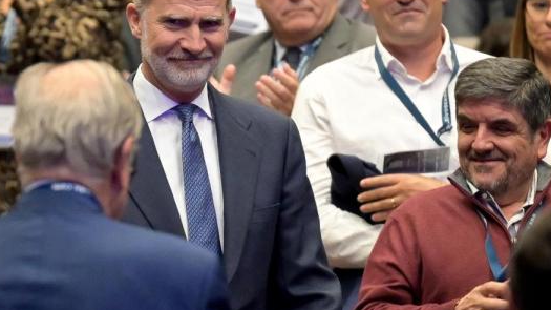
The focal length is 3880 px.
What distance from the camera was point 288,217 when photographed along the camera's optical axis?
987cm

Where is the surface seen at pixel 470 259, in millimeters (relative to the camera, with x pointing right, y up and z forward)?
(502, -267, 9992)

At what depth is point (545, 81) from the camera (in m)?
10.4

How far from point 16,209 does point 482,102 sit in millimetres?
3248

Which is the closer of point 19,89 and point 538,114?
point 19,89

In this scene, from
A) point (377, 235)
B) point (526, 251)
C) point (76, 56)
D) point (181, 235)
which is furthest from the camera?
point (76, 56)

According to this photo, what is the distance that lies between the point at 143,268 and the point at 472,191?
329 centimetres

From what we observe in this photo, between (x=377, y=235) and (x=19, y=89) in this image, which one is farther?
(x=377, y=235)

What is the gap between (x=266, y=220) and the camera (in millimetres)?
9752

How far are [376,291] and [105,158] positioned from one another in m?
2.90

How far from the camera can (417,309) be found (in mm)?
9839

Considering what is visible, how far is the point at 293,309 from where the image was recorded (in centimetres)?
982

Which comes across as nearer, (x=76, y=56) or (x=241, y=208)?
(x=241, y=208)

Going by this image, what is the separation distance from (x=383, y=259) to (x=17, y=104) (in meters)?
2.84

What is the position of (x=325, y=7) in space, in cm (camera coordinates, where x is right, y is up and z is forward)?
(17, 50, 1329)

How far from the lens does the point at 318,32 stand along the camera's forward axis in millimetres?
13300

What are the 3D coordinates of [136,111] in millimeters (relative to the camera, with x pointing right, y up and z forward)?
(-267, 83, 7461)

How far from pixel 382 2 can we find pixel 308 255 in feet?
8.63

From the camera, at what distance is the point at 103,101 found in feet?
23.9

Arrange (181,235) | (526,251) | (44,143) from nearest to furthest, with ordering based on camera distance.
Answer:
(526,251)
(44,143)
(181,235)

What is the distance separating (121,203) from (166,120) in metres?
2.60

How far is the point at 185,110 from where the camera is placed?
1000 centimetres

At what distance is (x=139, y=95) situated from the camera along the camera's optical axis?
10104 mm
